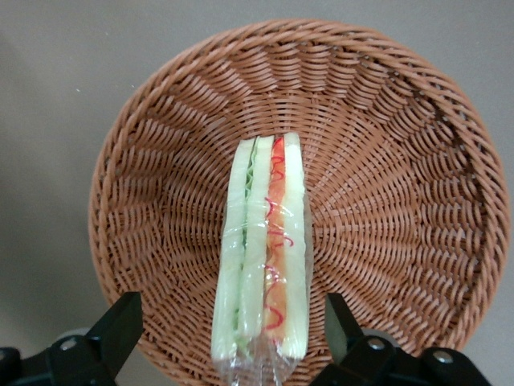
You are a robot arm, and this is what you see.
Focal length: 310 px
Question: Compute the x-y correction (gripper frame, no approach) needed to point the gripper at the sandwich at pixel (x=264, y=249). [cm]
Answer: 1.5 cm right; 2.1 cm up

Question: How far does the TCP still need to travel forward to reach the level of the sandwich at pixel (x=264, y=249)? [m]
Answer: 0.015 m

